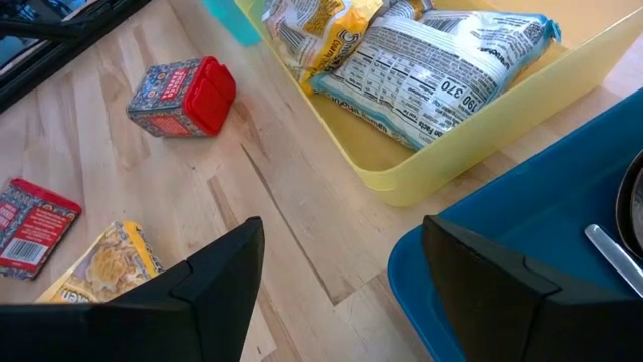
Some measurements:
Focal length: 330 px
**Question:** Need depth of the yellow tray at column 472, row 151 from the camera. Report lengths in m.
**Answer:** 0.188 m.

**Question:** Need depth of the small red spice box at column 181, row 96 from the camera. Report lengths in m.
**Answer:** 0.286 m.

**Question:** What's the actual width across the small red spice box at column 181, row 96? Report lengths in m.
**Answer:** Something like 0.098 m.

